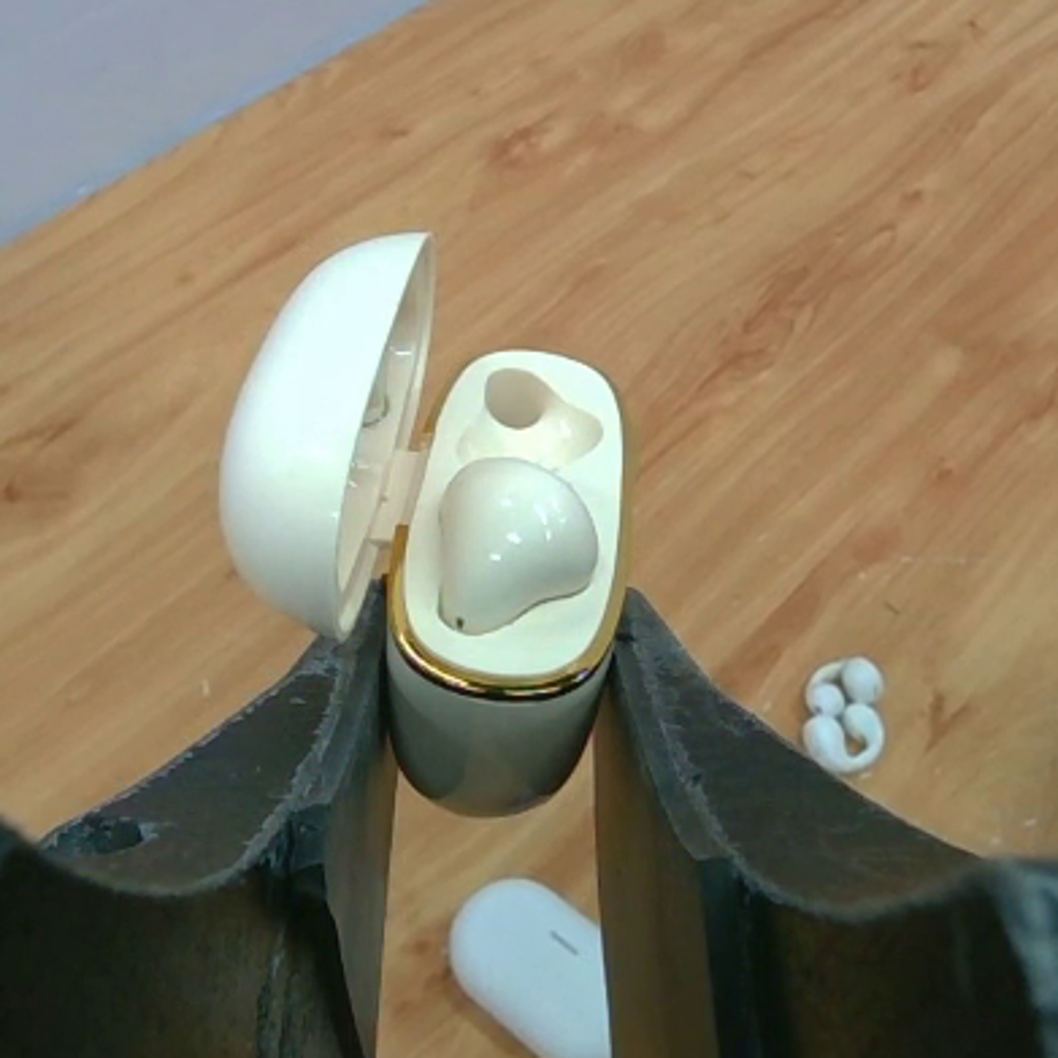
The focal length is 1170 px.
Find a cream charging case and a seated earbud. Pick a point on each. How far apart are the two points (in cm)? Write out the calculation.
Cream charging case: at (345, 472), depth ≈ 10.0 cm
Seated earbud: at (512, 512), depth ≈ 10.7 cm
Difference in the image plane ≈ 1.5 cm
Depth difference = 10.7 - 10.0 = 0.7 cm
Distance = sqrt(difference in the image plane^2 + depth difference^2) = sqrt(1.5^2 + 0.7^2) = 1.7 cm
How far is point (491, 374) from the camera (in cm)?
13.5
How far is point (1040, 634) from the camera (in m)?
0.432
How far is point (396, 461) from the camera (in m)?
0.121
